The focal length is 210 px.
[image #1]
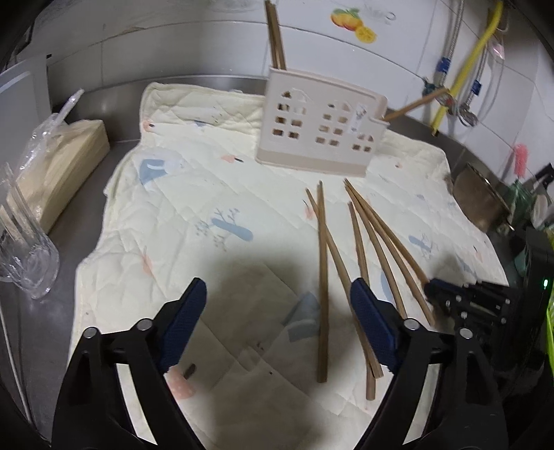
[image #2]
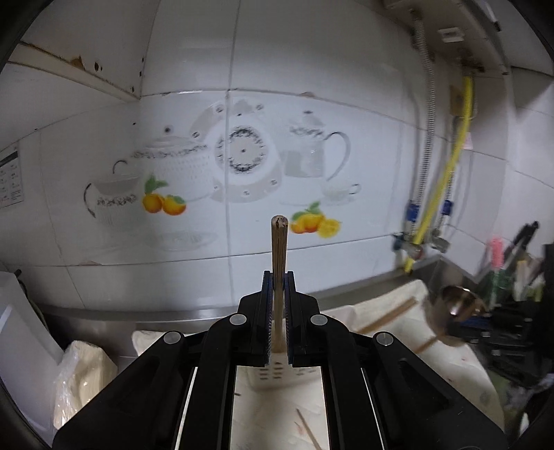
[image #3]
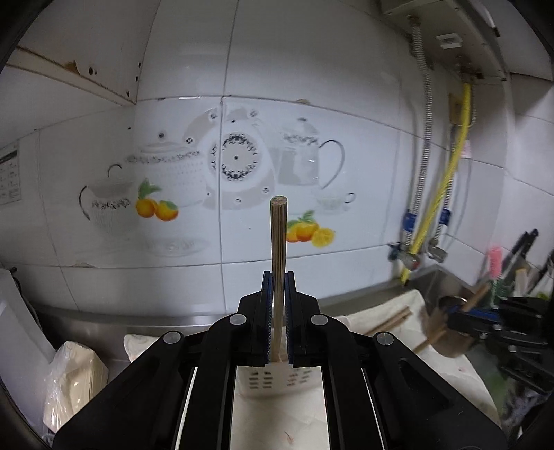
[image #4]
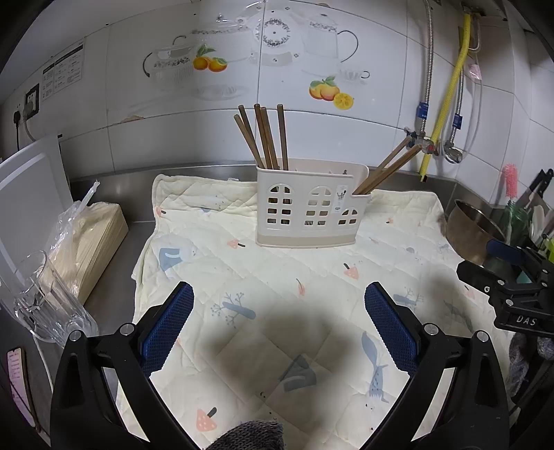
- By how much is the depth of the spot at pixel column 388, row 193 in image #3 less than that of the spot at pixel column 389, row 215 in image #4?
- 96mm
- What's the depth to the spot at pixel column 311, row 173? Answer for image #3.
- roughly 322mm
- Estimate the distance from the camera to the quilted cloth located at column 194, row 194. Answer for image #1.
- roughly 238mm
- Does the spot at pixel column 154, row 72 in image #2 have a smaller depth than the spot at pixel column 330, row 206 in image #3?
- yes
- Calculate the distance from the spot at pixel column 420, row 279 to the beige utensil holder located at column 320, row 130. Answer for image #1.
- roughly 236mm
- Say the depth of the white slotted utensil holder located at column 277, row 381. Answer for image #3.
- roughly 267mm
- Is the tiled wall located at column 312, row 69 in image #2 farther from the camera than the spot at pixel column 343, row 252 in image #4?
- no
